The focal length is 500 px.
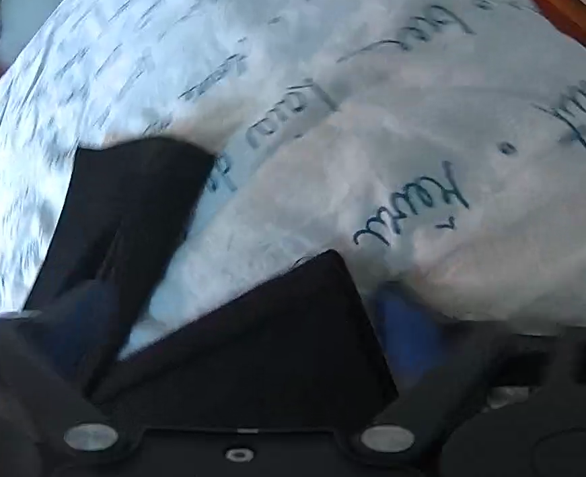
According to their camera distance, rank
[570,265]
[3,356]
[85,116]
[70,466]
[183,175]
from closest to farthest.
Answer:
[70,466] < [3,356] < [570,265] < [183,175] < [85,116]

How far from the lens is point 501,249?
0.131 meters

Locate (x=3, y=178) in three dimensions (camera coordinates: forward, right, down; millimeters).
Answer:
(460, -302, -57)

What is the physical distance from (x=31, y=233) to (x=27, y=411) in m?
0.351

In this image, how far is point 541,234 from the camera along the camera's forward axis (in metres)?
0.126

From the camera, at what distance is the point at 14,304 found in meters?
0.344

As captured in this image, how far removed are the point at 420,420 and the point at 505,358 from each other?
0.093 feet

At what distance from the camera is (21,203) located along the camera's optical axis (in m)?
0.403

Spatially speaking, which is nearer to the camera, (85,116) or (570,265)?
(570,265)

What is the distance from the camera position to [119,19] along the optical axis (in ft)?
1.394

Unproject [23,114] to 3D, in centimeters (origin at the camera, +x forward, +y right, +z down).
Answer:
(49.6, -30.5, -13.5)

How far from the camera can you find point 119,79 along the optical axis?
36.7 cm

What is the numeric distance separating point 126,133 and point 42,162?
0.456ft

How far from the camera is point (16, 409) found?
64 mm

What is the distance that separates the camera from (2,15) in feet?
5.431

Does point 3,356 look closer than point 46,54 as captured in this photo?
Yes

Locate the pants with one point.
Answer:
(130, 213)
